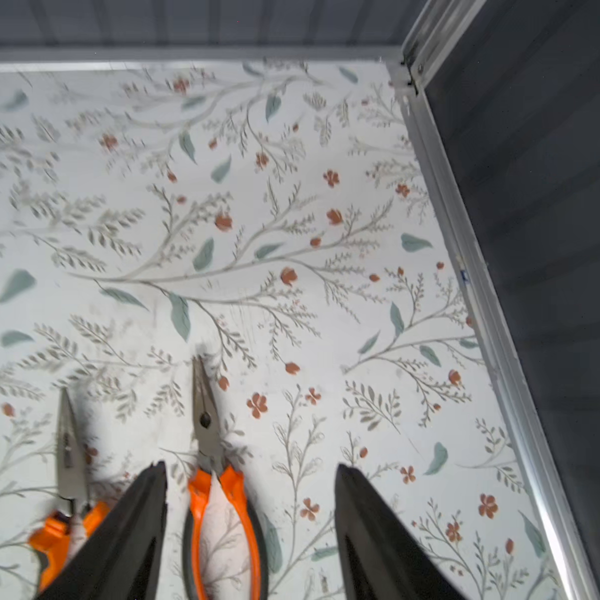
Along the gripper's pointing direction, the orange-and-black long-nosed pliers at <214, 463> lies ahead of the fingertips by 3.9 inches.
Centering the claw on the orange pliers at <51, 540> means moving it 5.0 inches to the left and 5.2 inches down.
Projected onto the approach axis, the distance from the fingertips to the orange pliers at <51, 540> comes to 2.3 inches.
To grasp the orange-and-black long-nosed pliers at <214, 463>, the jaws have to slide left.
